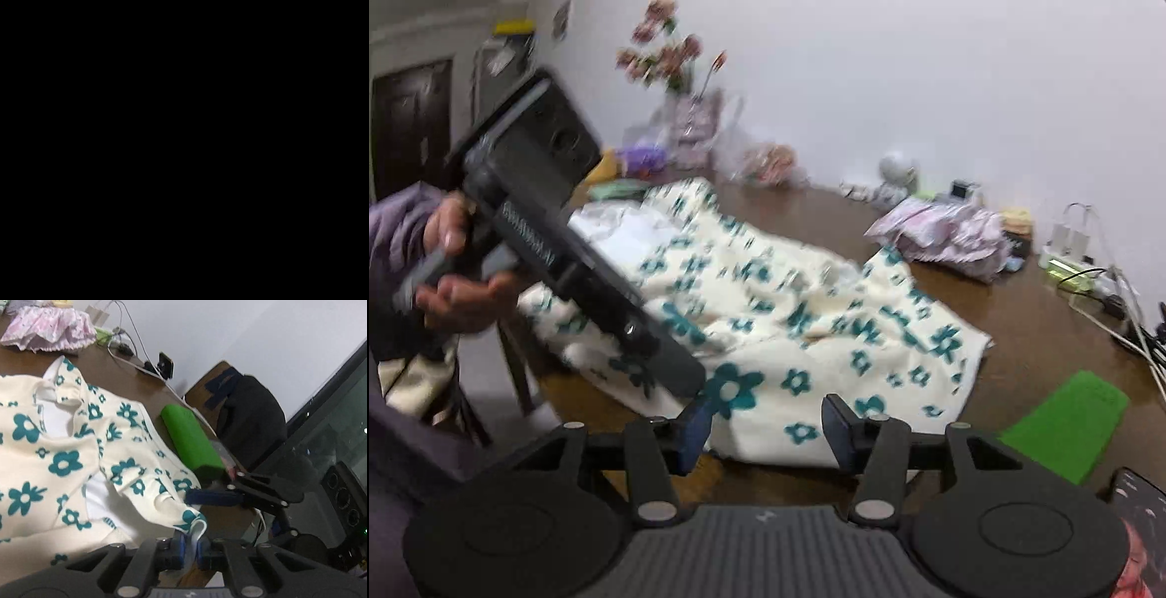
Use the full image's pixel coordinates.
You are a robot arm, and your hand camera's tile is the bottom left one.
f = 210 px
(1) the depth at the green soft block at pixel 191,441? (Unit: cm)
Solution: ~32.5 cm
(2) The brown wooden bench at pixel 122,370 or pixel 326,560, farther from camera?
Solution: the brown wooden bench at pixel 122,370
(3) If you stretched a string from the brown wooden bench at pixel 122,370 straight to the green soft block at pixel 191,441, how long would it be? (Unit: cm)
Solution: ~27.1 cm
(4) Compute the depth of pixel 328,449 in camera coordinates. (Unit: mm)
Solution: ~1078 mm
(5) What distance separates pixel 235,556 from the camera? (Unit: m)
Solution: ~0.080 m
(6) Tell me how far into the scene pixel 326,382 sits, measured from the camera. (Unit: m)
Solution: ~0.955 m
